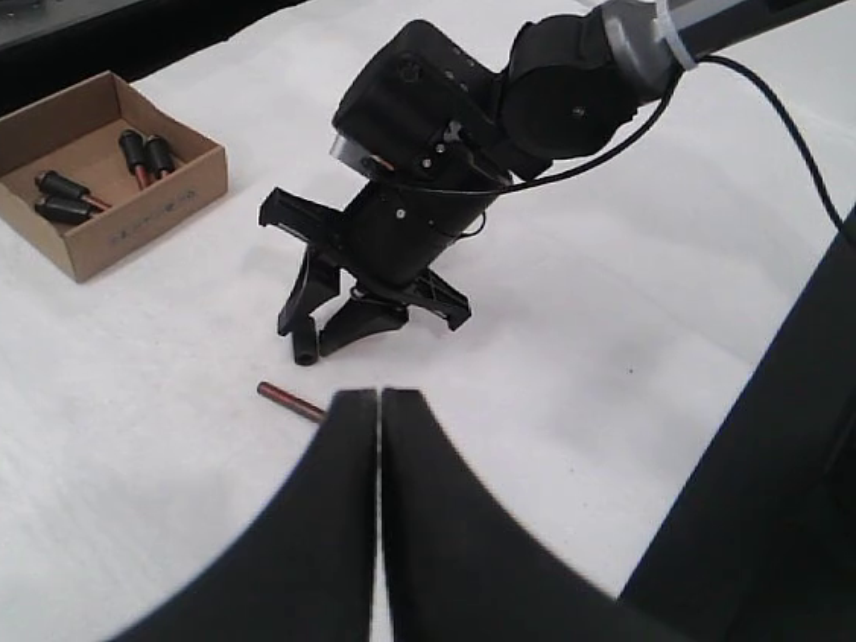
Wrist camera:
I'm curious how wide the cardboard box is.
Width-wise, the cardboard box comes in at 156 millimeters.
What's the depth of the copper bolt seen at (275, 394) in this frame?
Looking through the camera, the copper bolt seen at (275, 394) is about 510 millimeters away.
